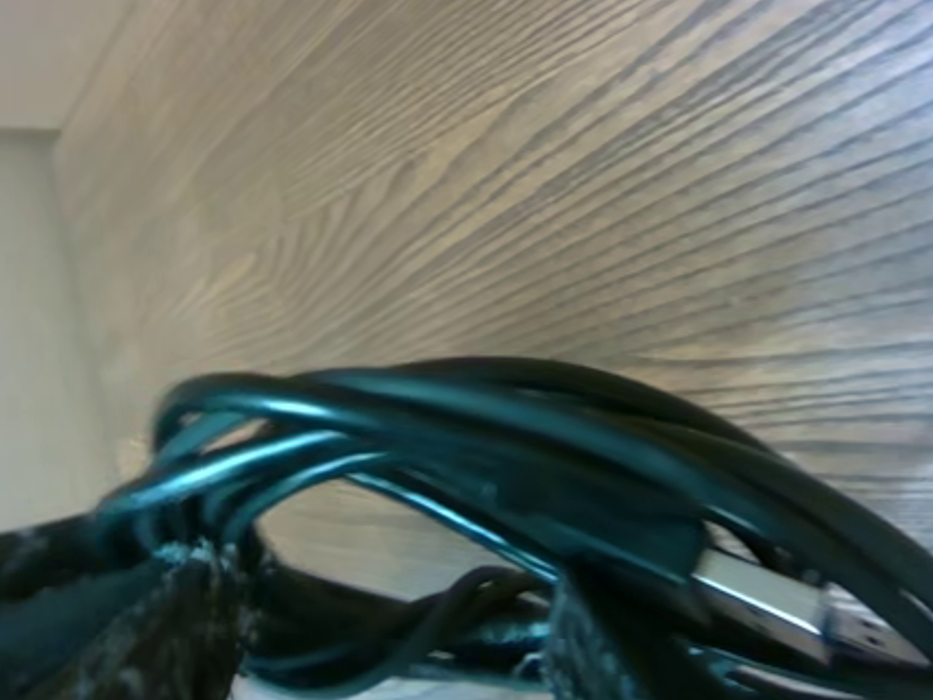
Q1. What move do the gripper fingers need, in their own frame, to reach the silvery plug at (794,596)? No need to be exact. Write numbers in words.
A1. two inches right, zero inches down, zero inches forward

